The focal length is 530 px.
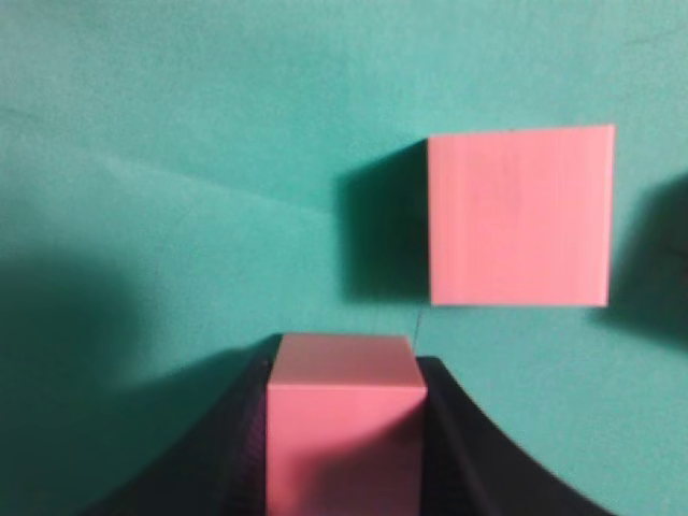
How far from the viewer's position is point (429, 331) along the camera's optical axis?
0.128 meters

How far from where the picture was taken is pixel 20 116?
136mm

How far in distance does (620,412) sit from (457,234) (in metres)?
0.068

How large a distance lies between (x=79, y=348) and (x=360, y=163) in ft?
0.301

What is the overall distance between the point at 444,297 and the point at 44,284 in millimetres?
109

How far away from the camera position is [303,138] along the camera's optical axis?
0.405ft

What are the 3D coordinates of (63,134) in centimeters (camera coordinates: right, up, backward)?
(-7.2, 2.6, -13.5)

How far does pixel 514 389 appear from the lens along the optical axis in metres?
0.127

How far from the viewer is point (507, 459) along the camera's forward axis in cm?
7.8

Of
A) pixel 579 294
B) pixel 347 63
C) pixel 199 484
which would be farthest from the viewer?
pixel 347 63

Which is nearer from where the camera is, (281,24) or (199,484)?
(199,484)

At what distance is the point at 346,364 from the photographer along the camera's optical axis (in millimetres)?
107

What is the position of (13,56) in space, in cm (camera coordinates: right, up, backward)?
(-8.4, 4.6, -13.3)

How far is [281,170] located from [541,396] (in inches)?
3.23

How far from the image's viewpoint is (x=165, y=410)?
0.470ft

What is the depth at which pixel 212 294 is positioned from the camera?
0.443 ft

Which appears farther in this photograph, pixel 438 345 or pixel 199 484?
pixel 438 345

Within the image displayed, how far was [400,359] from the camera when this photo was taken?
0.367 ft

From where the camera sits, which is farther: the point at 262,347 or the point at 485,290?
the point at 262,347

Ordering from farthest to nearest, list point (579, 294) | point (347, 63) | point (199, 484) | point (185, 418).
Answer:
1. point (185, 418)
2. point (347, 63)
3. point (579, 294)
4. point (199, 484)

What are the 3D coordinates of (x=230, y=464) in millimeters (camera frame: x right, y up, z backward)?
(-16, -32, -76)

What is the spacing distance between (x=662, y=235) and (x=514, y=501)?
0.075m
